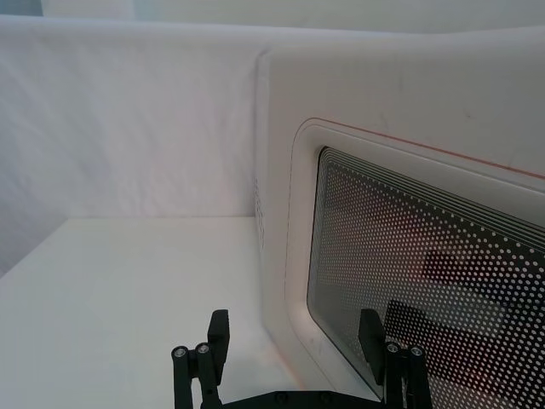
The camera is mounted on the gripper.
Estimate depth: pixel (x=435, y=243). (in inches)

5.7 inches

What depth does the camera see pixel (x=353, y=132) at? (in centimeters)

16.8 centimeters

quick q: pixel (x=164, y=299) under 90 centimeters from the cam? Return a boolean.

True

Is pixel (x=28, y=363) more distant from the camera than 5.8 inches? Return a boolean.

True

